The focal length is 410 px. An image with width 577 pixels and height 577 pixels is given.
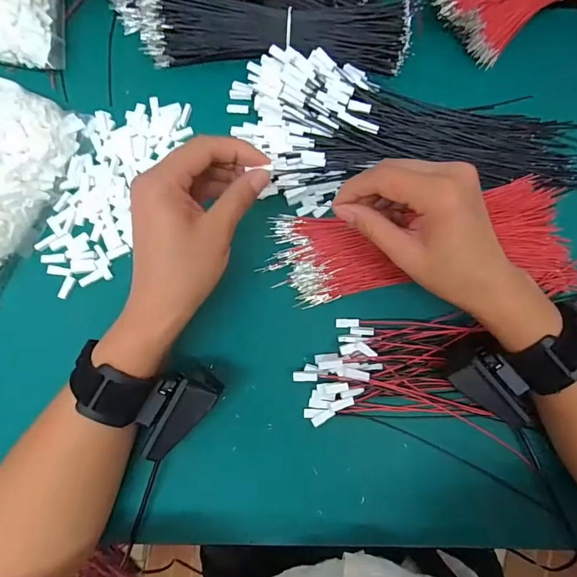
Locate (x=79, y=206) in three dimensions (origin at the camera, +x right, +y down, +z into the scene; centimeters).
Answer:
(-17.8, -6.9, 37.1)

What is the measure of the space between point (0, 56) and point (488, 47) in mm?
435

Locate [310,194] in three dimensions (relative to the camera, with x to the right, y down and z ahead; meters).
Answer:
(0.021, -0.082, 0.364)

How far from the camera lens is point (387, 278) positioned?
348 millimetres

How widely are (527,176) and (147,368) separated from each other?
0.346 m

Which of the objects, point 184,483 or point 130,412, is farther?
point 184,483

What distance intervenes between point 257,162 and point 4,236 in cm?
21.7

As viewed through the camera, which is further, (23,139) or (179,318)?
(23,139)

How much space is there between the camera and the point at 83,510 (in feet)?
0.910

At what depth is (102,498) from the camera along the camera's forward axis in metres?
0.288

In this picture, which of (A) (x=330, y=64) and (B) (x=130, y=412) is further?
(A) (x=330, y=64)

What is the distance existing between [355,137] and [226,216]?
159mm

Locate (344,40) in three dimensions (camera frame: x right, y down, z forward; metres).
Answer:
(0.050, -0.216, 0.370)

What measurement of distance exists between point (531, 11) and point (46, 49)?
0.434 metres

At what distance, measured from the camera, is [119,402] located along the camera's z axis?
0.262 metres

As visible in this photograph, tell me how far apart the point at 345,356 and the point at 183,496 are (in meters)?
0.174

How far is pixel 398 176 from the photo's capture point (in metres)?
0.246

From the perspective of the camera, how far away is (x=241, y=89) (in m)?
0.386

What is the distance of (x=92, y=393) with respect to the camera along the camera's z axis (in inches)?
10.14

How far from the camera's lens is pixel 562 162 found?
1.166 ft

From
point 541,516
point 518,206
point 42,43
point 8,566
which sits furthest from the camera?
point 42,43

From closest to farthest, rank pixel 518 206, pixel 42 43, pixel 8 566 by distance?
pixel 8 566 < pixel 518 206 < pixel 42 43

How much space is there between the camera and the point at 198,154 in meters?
0.260
